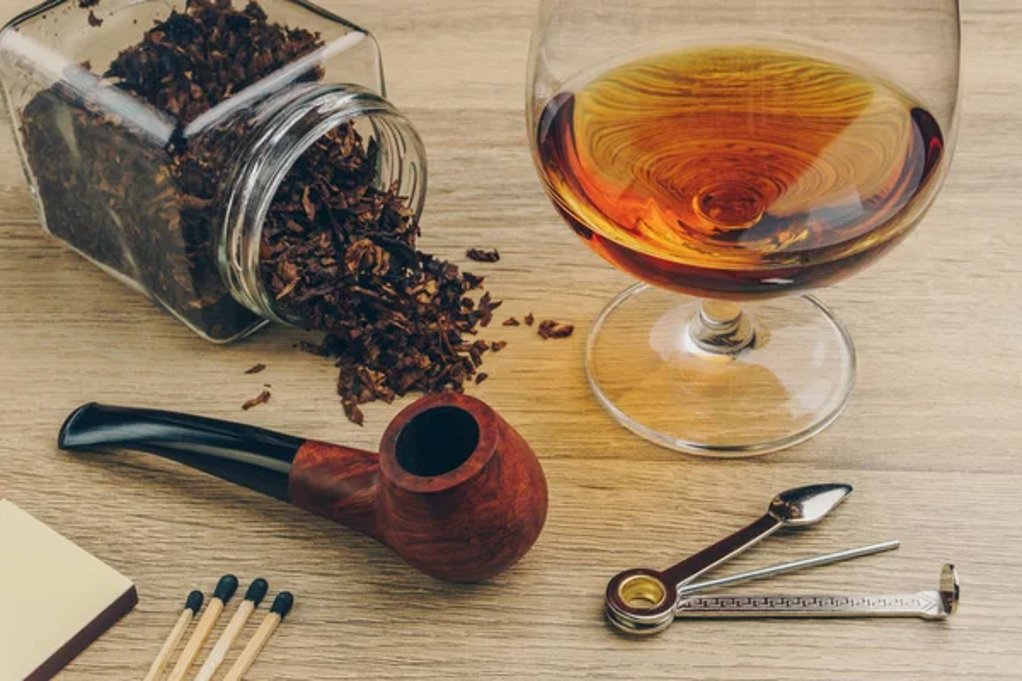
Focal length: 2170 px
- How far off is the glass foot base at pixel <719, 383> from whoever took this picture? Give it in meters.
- About 0.589 m.
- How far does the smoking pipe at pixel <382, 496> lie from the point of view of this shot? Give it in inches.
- About 20.5 in.
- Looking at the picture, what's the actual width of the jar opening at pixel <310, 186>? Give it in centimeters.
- About 6.6 cm.
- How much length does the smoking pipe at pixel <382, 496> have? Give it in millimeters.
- About 118 mm.
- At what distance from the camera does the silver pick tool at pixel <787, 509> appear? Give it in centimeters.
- About 54.9 cm.
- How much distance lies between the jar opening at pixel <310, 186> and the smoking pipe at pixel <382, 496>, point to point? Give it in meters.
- About 0.116 m.
